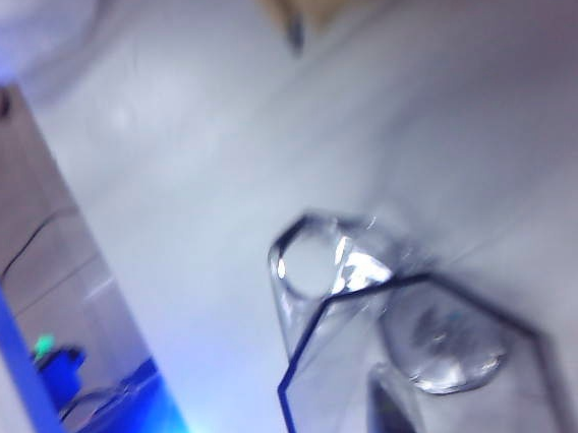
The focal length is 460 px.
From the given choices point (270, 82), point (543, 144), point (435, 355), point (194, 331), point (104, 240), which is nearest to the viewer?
point (543, 144)

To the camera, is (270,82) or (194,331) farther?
(194,331)

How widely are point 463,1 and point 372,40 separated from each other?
4.3 cm

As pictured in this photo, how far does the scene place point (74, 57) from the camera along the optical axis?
297 millimetres

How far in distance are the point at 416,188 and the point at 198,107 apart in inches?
5.12

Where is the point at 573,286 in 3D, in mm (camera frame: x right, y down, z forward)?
(121, 30, 194)

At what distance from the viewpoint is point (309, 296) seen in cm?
24.2

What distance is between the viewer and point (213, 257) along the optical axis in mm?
264

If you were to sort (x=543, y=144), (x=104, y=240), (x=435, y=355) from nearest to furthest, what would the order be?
(x=543, y=144) → (x=435, y=355) → (x=104, y=240)

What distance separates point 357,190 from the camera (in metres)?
0.229

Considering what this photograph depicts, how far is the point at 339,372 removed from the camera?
23.7 centimetres

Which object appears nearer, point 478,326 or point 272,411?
point 478,326

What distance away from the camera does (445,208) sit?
21.3cm

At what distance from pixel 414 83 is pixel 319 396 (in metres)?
0.164

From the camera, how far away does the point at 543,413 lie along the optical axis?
7.91 inches

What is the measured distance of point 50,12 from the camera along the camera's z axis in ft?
0.989

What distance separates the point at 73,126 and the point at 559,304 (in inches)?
11.39

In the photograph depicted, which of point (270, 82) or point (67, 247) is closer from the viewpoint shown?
point (270, 82)

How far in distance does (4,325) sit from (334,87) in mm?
307

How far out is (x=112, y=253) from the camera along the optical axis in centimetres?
29.4

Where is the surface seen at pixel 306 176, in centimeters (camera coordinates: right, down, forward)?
(0.9, -2.1, 23.9)

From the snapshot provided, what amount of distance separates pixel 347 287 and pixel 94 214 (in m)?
0.169

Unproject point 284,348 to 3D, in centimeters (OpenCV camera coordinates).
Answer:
(-0.2, 7.0, 24.8)
